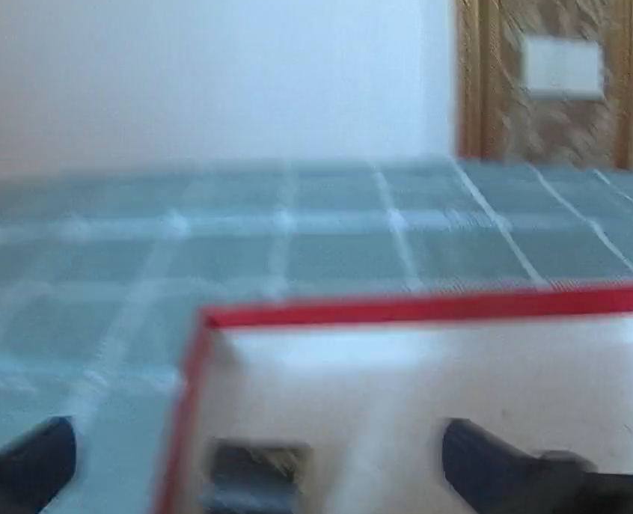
Which lies at a shorter distance from the camera: the point at (542, 37) or the point at (407, 174)?
point at (407, 174)
Find the distance between the point at (542, 37) and the point at (402, 461). I need it in mm.
771
Along the viewing direction, how far away is the point at (334, 405), in mm?
241
Need depth of the point at (319, 405) from the camera. I need it in mm.
241
Looking at this photo, what's the depth of the point at (99, 371), in mm?
268
Compute the depth of the point at (249, 189) in camera coordinates. I need it in mm.
522
Can you tell how far the point at (402, 461) is from the camera, in mm?
210
